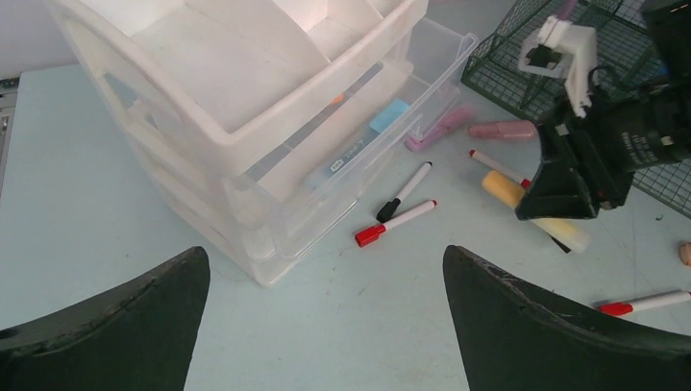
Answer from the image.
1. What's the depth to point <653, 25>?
About 0.278 m
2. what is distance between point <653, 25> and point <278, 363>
About 0.390 m
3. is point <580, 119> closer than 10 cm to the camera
Nope
